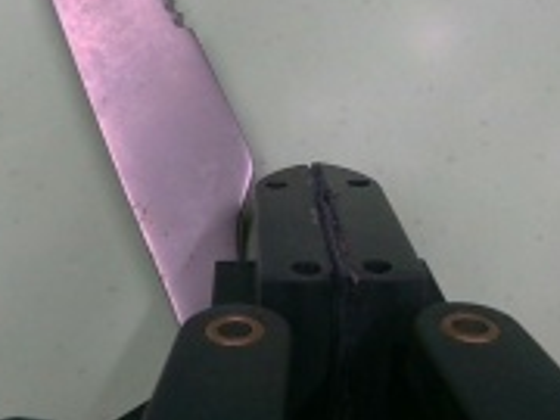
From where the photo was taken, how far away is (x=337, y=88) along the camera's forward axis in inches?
4.73

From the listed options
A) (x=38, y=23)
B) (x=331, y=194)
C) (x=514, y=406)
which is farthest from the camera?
(x=38, y=23)

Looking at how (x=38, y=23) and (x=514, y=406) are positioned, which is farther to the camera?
(x=38, y=23)

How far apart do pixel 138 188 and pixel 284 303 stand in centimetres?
3.7

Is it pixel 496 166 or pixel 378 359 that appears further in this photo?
pixel 496 166

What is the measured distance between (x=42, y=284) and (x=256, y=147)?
42 millimetres

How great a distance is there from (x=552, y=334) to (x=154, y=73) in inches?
3.10

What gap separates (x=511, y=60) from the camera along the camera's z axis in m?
0.124

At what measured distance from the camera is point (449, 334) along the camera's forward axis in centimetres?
7.4

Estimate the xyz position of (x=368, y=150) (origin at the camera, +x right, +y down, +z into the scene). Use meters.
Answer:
(0.015, -0.010, 0.118)

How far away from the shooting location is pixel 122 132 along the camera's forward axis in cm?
10.5

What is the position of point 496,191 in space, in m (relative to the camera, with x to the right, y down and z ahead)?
(0.037, -0.003, 0.118)

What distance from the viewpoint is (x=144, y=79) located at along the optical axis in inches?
4.19

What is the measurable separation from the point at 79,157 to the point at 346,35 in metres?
0.051

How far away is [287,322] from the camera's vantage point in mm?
78

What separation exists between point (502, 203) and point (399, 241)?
4.0 cm

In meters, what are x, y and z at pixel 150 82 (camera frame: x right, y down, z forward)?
(-0.020, -0.020, 0.107)

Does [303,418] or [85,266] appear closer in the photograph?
[303,418]

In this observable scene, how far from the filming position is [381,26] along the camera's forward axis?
0.123m

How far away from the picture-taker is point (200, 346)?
0.070 meters

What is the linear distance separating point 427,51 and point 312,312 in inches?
2.52

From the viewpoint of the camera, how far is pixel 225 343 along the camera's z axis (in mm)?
71

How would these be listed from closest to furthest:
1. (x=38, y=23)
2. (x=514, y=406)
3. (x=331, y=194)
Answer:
(x=514, y=406) → (x=331, y=194) → (x=38, y=23)
